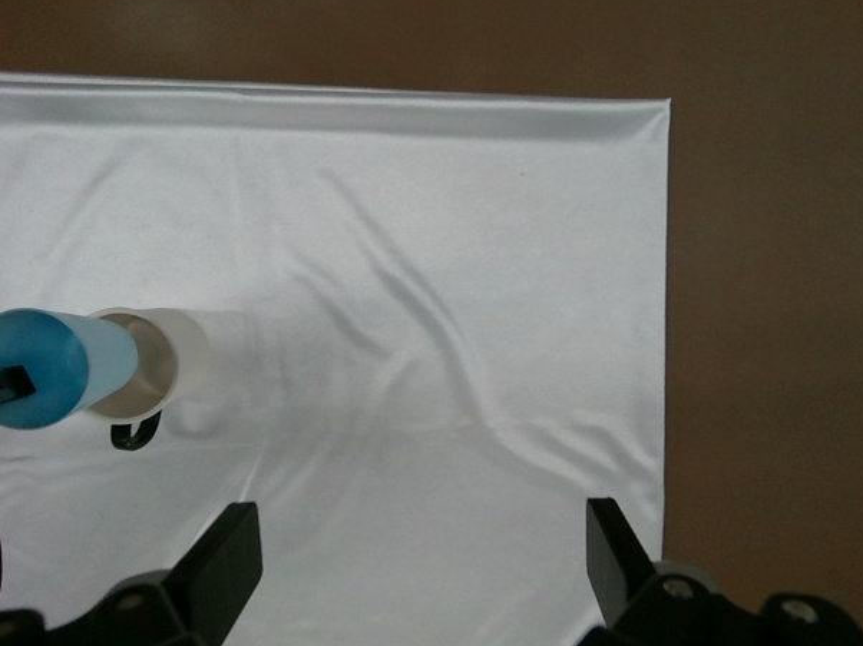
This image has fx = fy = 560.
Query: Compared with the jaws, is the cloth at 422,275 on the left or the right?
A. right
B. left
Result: B
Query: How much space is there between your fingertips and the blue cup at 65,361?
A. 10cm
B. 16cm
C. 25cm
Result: C
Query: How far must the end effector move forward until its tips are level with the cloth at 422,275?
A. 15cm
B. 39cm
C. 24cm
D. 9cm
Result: B
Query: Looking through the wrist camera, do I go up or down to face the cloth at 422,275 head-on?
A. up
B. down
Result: A
